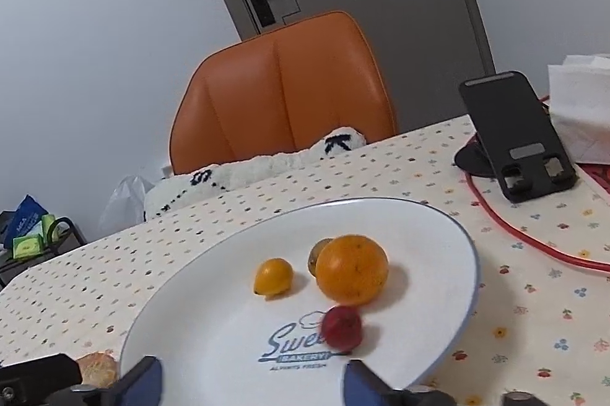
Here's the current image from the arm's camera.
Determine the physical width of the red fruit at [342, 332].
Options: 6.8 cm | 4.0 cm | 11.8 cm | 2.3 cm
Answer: 2.3 cm
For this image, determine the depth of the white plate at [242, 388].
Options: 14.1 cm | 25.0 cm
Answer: 25.0 cm
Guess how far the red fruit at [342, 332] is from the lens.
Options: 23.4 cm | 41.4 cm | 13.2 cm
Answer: 23.4 cm
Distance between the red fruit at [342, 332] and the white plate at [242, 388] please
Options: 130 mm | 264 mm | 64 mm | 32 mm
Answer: 64 mm
